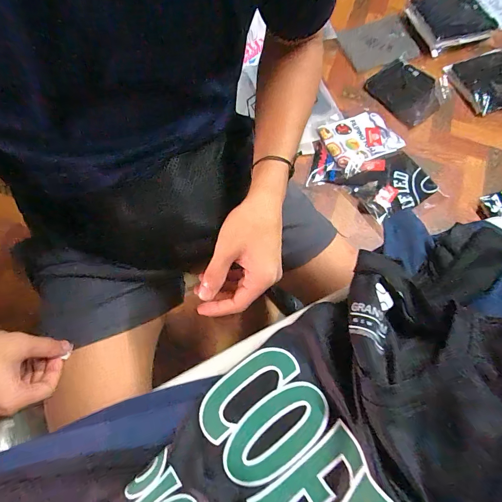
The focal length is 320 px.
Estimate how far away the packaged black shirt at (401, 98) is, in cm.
120.9
